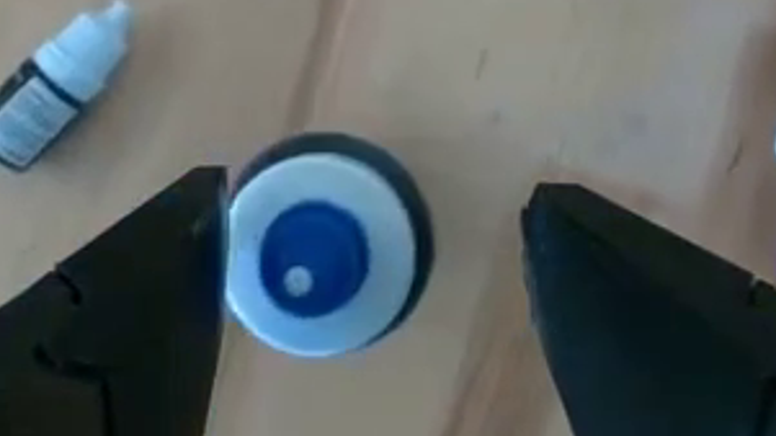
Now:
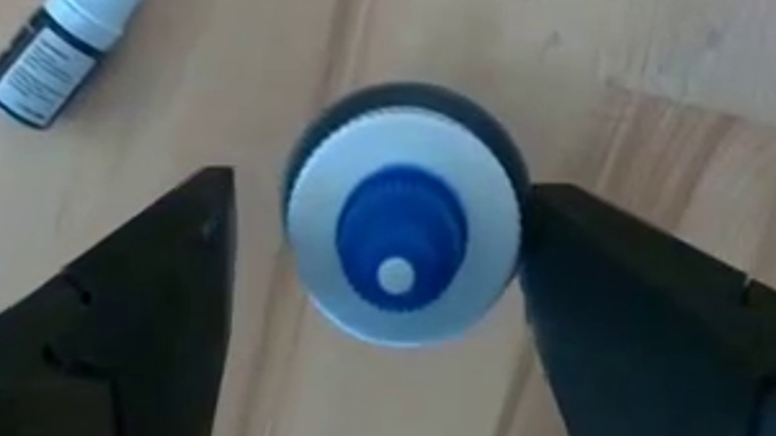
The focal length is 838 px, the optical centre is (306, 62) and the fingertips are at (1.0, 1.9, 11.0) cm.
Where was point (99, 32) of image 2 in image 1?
[82, 84]
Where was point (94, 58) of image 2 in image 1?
[75, 108]
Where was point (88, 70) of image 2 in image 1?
[70, 120]
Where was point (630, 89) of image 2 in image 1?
[563, 165]
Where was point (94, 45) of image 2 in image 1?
[76, 96]
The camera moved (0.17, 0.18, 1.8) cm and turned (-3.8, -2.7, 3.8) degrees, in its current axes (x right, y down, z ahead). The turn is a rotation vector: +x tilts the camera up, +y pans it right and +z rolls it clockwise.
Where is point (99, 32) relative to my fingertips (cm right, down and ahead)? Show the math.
Match in image 1: (82, 84)
Lens distortion: small
Without the rotation = (82, 84) rotated by (3.8, 2.7, -3.8) degrees = (124, 42)
Parallax in x = 124 - 99 = 25 px
Pixels from centre = 124 - 306 = -182 px
Depth = (focal length × move right - pixels from centre × move ahead) / parallax = (838 × 0.17 - (-182) × 1.8) / 25 = (142.46 - (-327.6)) / 25 = 470.06 / 25 = 18.8 cm
Right of the camera = (x - centre x) × depth / focal length = (99 - 306) × 18.8 / 838 = -4.6 cm
Down from the camera = (y - centre y) × depth / focal length = (32 - 62) × 18.8 / 838 = -0.7 cm
From the fingertips = (right, down, depth) - fingertips = (-4.6, -0.7, 18.8) - (1.0, 1.9, 11.0) = (-5.6, -2.6, 7.8) cm
Between the fingers? no
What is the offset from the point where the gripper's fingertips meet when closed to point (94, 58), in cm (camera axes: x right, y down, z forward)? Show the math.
Match in image 1: (75, 108)
Lens distortion: small
Without the rotation = (75, 108) rotated by (3.8, 2.7, -3.8) degrees = (119, 66)
Parallax in x = 119 - 94 = 25 px
Pixels from centre = 119 - 306 = -187 px
Depth = (focal length × move right - pixels from centre × move ahead) / parallax = (838 × 0.17 - (-187) × 1.8) / 25 = (142.46 - (-336.6)) / 25 = 479.06 / 25 = 19.2 cm
Right of the camera = (x - centre x) × depth / focal length = (94 - 306) × 19.2 / 838 = -4.9 cm
Down from the camera = (y - centre y) × depth / focal length = (58 - 62) × 19.2 / 838 = -0.1 cm
From the fingertips = (right, down, depth) - fingertips = (-4.9, -0.1, 19.2) - (1.0, 1.9, 11.0) = (-5.9, -2.0, 8.2) cm
Between the fingers? no
